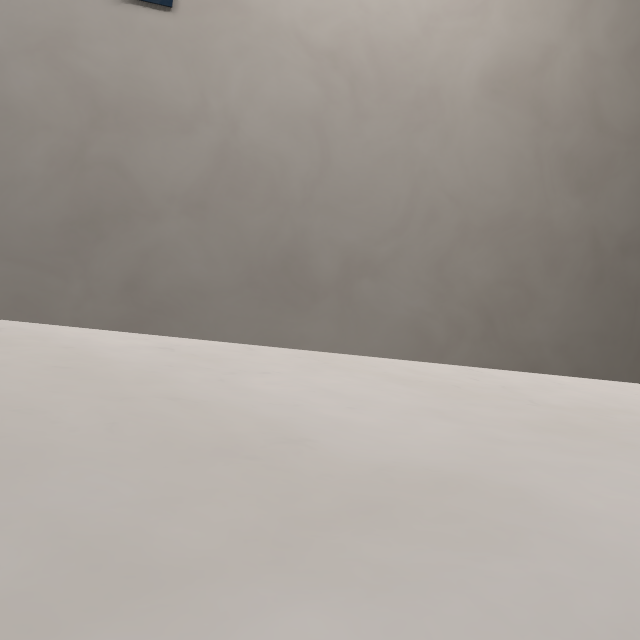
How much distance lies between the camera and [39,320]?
7.708 ft

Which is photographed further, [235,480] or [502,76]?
[502,76]

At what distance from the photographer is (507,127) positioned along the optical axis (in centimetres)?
267.8

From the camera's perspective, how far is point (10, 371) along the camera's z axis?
1.407ft

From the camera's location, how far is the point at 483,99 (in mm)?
2638

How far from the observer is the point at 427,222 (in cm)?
264.9

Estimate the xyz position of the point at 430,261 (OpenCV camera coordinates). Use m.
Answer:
(0.515, -0.273, 2.673)

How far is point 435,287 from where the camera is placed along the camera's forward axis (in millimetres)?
2693

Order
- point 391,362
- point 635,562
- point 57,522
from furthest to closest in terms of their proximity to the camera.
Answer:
point 391,362, point 635,562, point 57,522

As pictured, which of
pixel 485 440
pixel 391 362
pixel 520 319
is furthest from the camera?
pixel 520 319

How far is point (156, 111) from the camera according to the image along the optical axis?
2.352m

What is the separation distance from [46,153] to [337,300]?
1.340m

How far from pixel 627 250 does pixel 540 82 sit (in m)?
0.940

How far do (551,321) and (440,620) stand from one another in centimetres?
288.1

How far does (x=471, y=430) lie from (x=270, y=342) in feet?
7.055

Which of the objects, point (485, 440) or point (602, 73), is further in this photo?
point (602, 73)

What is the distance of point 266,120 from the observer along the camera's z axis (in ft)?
8.029

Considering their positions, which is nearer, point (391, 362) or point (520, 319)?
point (391, 362)

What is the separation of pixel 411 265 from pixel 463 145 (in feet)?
1.970

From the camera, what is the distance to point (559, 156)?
2.749 metres

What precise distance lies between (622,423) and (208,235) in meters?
2.108

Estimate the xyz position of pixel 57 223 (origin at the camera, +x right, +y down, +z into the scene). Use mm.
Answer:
(-1062, -391, 2322)

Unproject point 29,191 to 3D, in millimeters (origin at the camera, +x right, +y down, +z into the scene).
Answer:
(-1158, -512, 2288)
